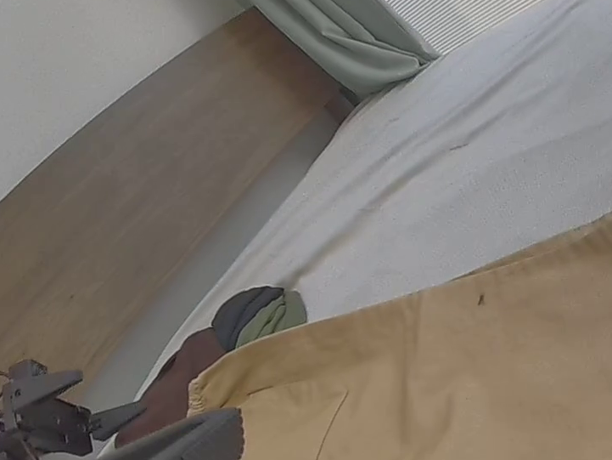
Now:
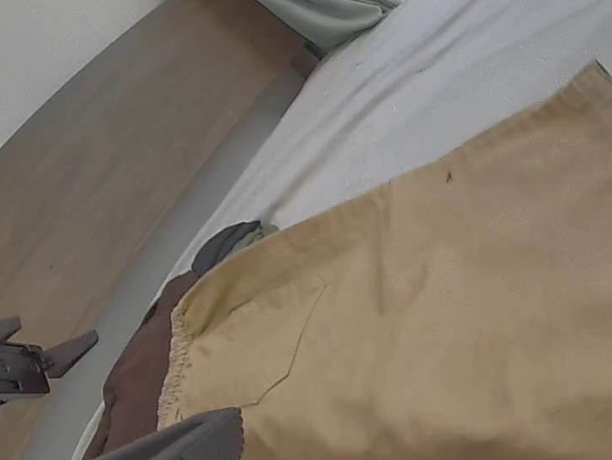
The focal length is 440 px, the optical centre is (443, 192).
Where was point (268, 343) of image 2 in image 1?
[287, 445]
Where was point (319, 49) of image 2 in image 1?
[354, 96]
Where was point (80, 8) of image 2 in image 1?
[118, 37]
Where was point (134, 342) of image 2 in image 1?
[151, 393]
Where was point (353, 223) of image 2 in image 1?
[379, 330]
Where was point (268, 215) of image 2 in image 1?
[292, 281]
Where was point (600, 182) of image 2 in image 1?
out of view
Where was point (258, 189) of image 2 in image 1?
[283, 246]
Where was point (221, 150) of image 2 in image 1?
[249, 191]
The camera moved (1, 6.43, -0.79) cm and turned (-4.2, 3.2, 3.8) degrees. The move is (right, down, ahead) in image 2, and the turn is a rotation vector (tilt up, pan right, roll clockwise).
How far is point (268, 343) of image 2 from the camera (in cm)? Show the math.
Same point in image 1: (287, 445)
Lens distortion: too large to triangulate
Depth by eye ≈ 31.5 cm
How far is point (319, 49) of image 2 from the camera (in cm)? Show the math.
Same point in image 1: (354, 96)
Lens distortion: too large to triangulate
Depth by eye ≈ 134.8 cm
